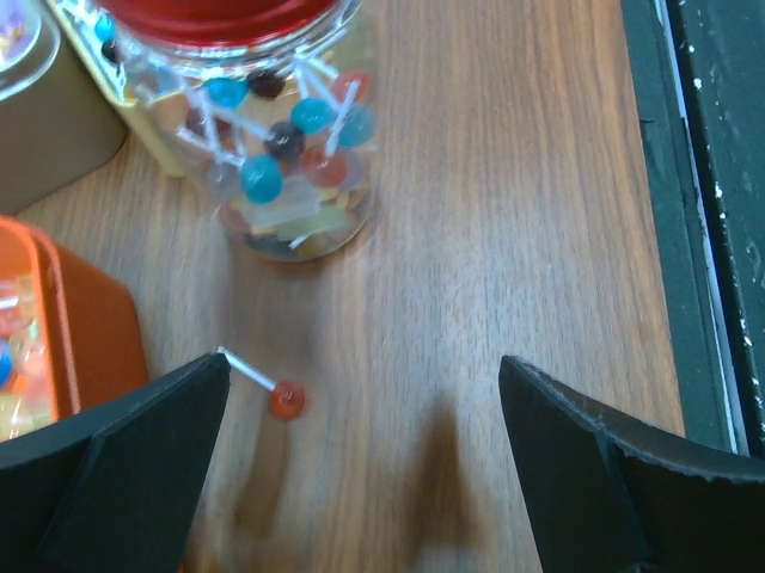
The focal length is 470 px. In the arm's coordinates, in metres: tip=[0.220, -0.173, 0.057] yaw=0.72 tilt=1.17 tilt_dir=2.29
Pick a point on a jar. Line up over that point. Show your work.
Jar: at (258, 92)
Spot straight below the gripper: (370, 386)
Gap right in the picture ≈ -0.027 m
Gap up in the picture ≈ 0.066 m
Picture right, in the arm's axes = (cos(yaw), sin(yaw)) = (cos(0.72), sin(0.72)) = (0.752, 0.659)
Picture up, in the arm's axes = (-sin(yaw), cos(yaw)) = (-0.659, 0.752)
Move = gap right × picture right + gap up × picture up = -0.027 × (0.752, 0.659) + 0.066 × (-0.659, 0.752) = (-0.064, 0.032) m
New position = tip + move = (0.220, -0.173) + (-0.064, 0.032) = (0.156, -0.141) m
Length of the move = √((-0.064)² + 0.032²) = 0.072 m
Lined up to begin with (within 0.02 m)? 0.072 ≥ 0.02, so no
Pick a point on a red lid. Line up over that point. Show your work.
Red lid: at (189, 23)
Spot straight below the gripper: (370, 386)
Gap right in the picture ≈ -0.039 m
Gap up in the picture ≈ 0.070 m
Picture right, in the arm's axes = (cos(yaw), sin(yaw)) = (cos(0.72), sin(0.72)) = (0.752, 0.659)
Picture up, in the arm's axes = (-sin(yaw), cos(yaw)) = (-0.659, 0.752)
Move = gap right × picture right + gap up × picture up = -0.039 × (0.752, 0.659) + 0.070 × (-0.659, 0.752) = (-0.075, 0.027) m
New position = tip + move = (0.220, -0.173) + (-0.075, 0.027) = (0.145, -0.146) m
Length of the move = √((-0.075)² + 0.027²) = 0.080 m
Lined up to begin with (within 0.02 m)? 0.080 ≥ 0.02, so no
